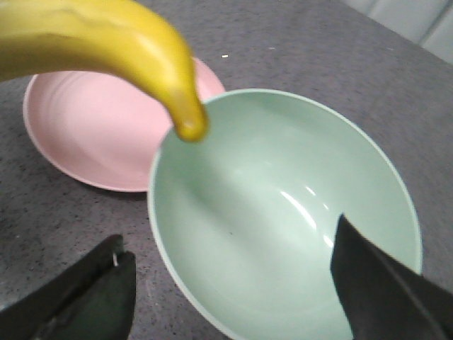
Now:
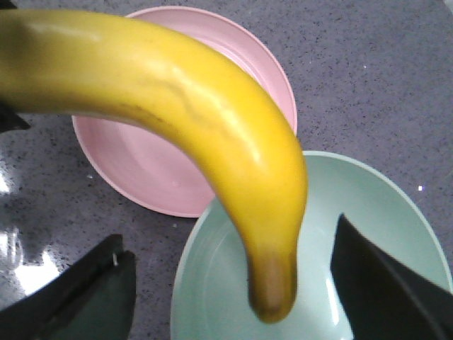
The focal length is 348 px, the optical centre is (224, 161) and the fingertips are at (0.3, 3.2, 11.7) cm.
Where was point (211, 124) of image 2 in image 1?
[101, 24]
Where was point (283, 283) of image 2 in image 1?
[191, 105]
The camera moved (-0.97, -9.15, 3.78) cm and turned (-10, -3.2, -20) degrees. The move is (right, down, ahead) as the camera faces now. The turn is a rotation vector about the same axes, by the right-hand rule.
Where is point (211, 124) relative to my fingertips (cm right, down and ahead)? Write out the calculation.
Same point in image 1: (101, 24)
Lens distortion: small
With the camera's turn undone = (101, 24) rotated by (10, 3.2, 20) degrees = (180, -83)
Disparity in y = -83 - 124 = -207 px
Pixels from centre = -83 - 161 = -244 px
Depth = (focal length × move down - pixels from centre × move ahead) / disparity = (348 × (-9.15) - (-244) × 3.78) / (-207) = (-3184.2 - (-922.32)) / (-207) = -2261.88 / (-207) = 10.9 cm
Right of the camera = (x - centre x) × depth / focal length = (211 - 224) × 10.9 / 348 = -0.4 cm
Down from the camera = (y - centre y) × depth / focal length = (124 - 161) × 10.9 / 348 = -1.2 cm
From the fingertips = (right, down, depth) - fingertips = (-0.4, -1.2, 10.9) - (0.3, 3.2, 11.7) = (-0.7, -4.4, -0.8) cm
Would the fingertips close on that exact spot? no
